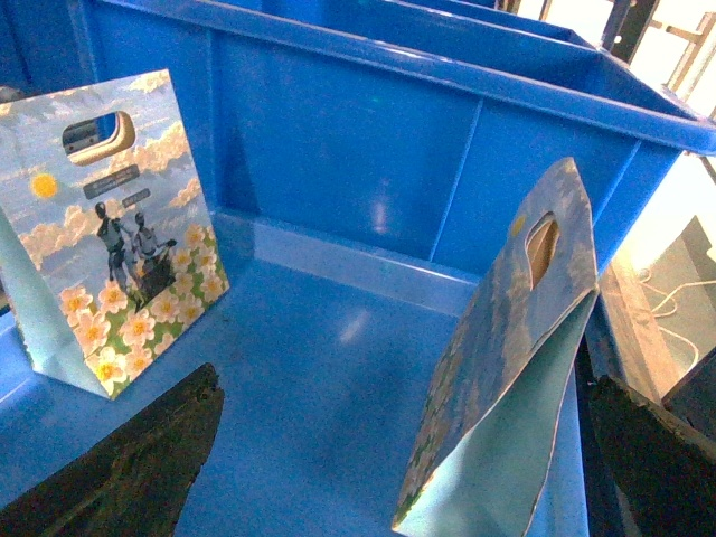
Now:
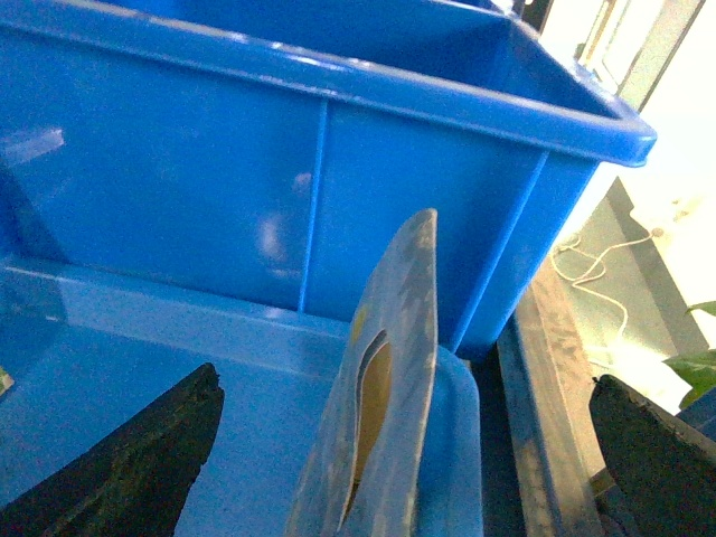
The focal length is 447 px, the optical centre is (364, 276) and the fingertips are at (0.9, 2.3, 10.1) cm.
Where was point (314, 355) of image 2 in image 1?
[439, 293]
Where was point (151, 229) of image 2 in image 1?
[327, 189]
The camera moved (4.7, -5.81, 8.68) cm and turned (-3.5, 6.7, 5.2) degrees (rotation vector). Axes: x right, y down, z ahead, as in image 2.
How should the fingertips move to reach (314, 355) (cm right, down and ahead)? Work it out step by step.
Match in image 1: (439, 293)
Lens distortion: small
Without the rotation = (439, 293) rotated by (3.5, -6.7, -5.2) degrees = (386, 261)
Disparity in y = 261 - 355 = -94 px
Pixels from centre = 261 - 276 = -15 px
Depth = (focal length * move down - pixels from centre * move ahead) / disparity = (447 * (-5.81) - (-15) * 8.68) / (-94) = (-2597.07 - (-130.2)) / (-94) = -2466.87 / (-94) = 26.2 cm
Right of the camera = (x - centre x) * depth / focal length = (314 - 364) * 26.2 / 447 = -2.9 cm
Down from the camera = (y - centre y) * depth / focal length = (355 - 276) * 26.2 / 447 = 4.6 cm
From the fingertips = (right, down, depth) - fingertips = (-2.9, 4.6, 26.2) - (0.9, 2.3, 10.1) = (-3.8, 2.3, 16.1) cm
Between the fingers? no
